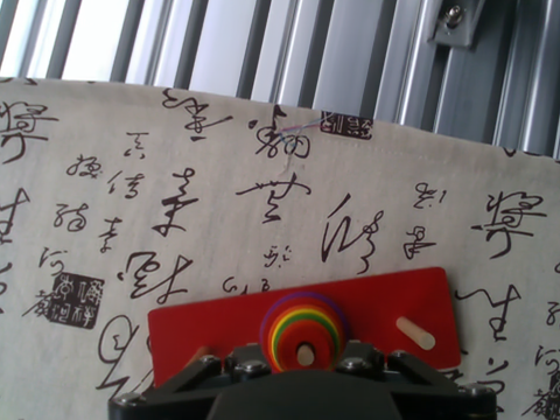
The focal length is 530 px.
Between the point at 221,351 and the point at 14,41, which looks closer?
the point at 221,351

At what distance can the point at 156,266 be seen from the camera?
328 mm

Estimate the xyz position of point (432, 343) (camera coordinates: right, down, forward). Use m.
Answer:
(0.073, 0.064, 0.251)

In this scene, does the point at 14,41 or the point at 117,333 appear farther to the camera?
the point at 14,41

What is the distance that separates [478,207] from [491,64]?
0.093 meters

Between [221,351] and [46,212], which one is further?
[46,212]

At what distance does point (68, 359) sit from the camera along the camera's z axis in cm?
32.5

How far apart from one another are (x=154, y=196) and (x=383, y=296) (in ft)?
0.500

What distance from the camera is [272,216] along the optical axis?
1.074 ft

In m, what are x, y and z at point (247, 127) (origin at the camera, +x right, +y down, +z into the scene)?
(-0.019, -0.050, 0.321)

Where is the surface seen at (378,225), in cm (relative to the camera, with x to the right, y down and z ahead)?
(6.1, 1.0, 32.4)

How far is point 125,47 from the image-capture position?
0.343m

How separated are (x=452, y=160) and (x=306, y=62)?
11.1 centimetres

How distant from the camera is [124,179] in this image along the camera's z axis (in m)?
0.333

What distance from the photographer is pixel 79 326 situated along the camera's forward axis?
1.072 feet

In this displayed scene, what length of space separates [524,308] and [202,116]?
0.227m

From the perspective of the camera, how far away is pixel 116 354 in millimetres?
324

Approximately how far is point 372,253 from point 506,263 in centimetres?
8.2

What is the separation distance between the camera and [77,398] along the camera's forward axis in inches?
12.71

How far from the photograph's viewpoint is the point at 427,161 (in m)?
0.321

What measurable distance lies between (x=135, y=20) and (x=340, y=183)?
16.8 cm
